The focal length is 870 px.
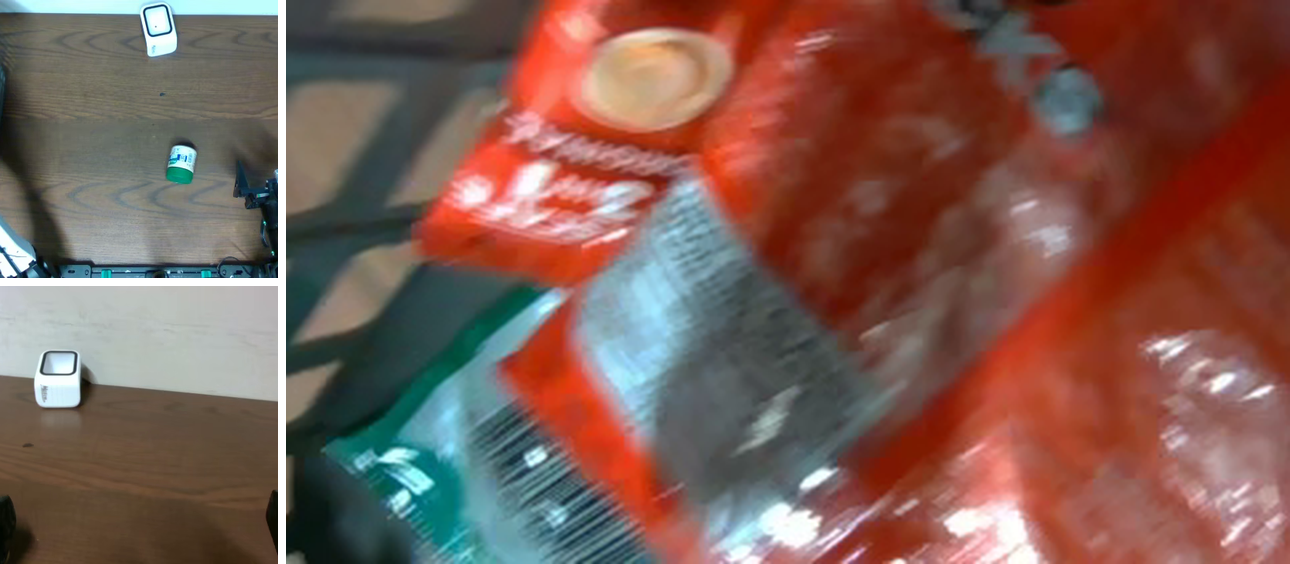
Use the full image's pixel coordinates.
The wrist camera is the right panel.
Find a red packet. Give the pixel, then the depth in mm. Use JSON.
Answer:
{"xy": [1139, 297], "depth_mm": 84}

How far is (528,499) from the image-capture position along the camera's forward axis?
0.544 ft

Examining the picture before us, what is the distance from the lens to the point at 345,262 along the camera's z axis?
136 millimetres

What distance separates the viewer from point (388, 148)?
119 mm

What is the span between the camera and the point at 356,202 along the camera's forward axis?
0.412ft

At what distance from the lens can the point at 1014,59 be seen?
0.085 m

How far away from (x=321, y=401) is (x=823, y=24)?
0.126 m

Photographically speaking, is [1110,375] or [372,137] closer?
[1110,375]

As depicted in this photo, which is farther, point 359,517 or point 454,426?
point 359,517

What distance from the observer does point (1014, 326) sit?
8.9 cm

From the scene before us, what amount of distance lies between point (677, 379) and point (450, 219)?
0.145 feet

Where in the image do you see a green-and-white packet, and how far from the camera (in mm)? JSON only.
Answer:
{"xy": [526, 517], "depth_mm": 168}

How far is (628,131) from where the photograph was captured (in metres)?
0.117

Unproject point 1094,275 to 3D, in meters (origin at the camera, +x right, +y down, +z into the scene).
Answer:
(0.031, -0.001, 0.085)

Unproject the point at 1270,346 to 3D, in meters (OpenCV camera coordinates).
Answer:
(0.048, 0.006, 0.079)

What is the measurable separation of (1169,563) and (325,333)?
13.3cm

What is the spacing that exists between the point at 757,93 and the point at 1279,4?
0.175ft

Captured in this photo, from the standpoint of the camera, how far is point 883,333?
0.314ft

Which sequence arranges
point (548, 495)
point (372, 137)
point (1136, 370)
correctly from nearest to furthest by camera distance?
1. point (1136, 370)
2. point (372, 137)
3. point (548, 495)
